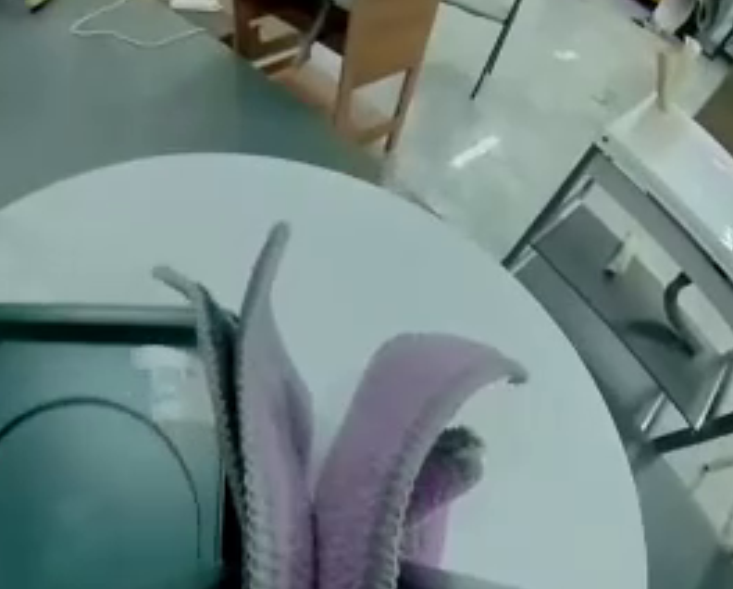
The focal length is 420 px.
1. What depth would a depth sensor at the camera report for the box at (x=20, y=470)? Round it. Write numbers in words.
ten centimetres
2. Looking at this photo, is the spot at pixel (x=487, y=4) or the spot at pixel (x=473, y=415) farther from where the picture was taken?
the spot at pixel (x=487, y=4)
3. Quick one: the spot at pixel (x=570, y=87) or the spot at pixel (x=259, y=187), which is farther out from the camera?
the spot at pixel (x=570, y=87)
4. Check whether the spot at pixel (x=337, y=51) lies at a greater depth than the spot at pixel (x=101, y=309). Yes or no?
yes
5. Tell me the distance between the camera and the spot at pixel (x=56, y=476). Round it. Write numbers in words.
ten centimetres
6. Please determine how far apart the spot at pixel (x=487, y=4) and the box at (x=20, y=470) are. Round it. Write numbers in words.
two hundred twenty-one centimetres
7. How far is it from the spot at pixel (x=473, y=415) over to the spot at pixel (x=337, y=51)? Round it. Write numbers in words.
one hundred forty centimetres
